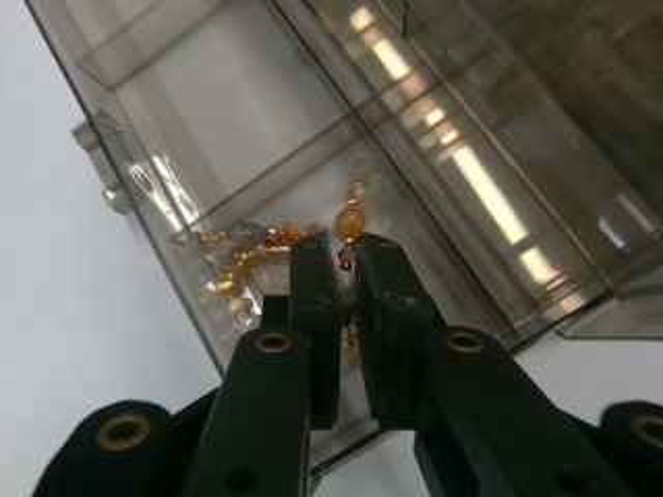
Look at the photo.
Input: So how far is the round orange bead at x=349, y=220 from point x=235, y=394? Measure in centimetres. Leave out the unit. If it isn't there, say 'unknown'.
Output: 7.7
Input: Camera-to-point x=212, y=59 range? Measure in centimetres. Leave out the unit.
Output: 15.6
